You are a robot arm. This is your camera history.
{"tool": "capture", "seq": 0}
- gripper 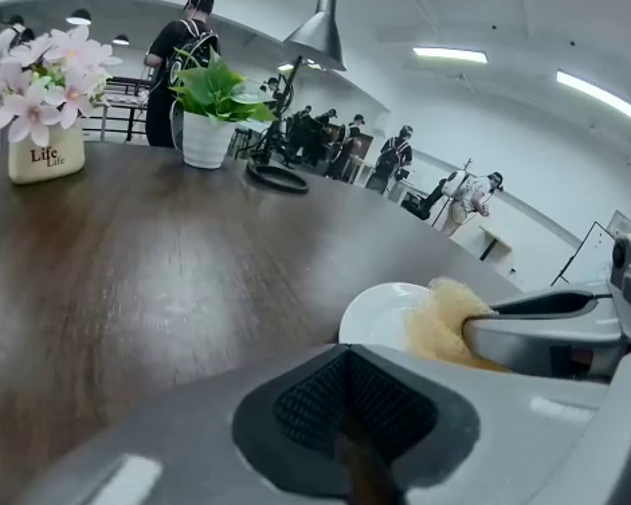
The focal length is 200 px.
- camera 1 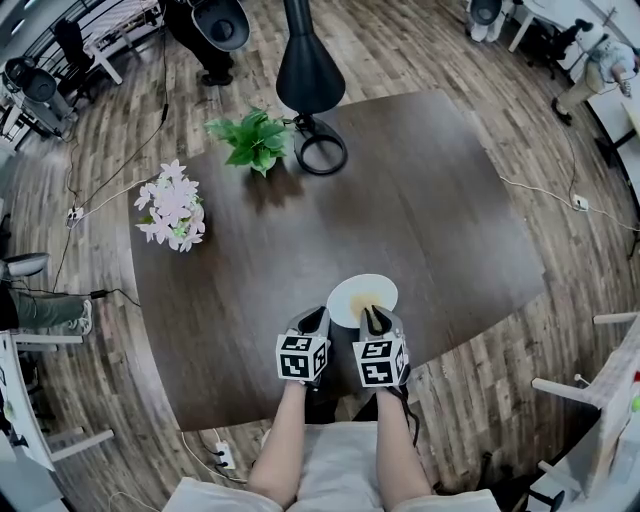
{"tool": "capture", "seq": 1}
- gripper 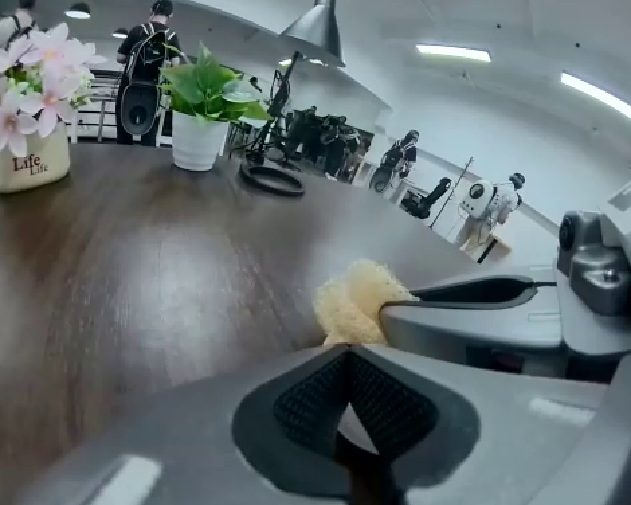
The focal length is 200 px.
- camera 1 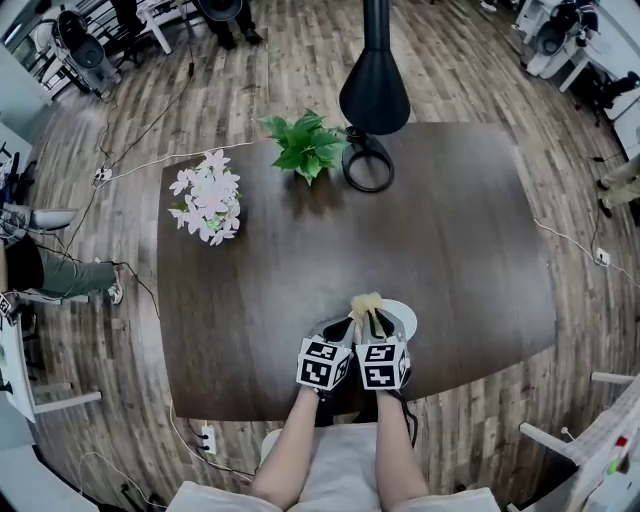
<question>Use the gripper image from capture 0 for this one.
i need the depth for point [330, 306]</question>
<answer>16.9 cm</answer>
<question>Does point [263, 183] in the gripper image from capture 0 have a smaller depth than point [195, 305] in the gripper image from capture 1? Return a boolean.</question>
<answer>False</answer>
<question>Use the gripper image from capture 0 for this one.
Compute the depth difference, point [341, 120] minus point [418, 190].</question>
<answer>76.0 cm</answer>
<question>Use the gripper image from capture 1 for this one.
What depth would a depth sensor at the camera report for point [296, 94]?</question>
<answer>367.8 cm</answer>
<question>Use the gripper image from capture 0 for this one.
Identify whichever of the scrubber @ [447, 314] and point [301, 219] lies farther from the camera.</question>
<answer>Point [301, 219]</answer>
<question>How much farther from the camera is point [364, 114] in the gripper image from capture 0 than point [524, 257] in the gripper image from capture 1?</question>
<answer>171.6 cm</answer>
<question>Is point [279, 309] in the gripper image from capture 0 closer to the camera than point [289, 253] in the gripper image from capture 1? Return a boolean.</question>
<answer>True</answer>
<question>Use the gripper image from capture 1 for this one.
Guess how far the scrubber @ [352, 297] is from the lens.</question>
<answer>12.8 cm</answer>
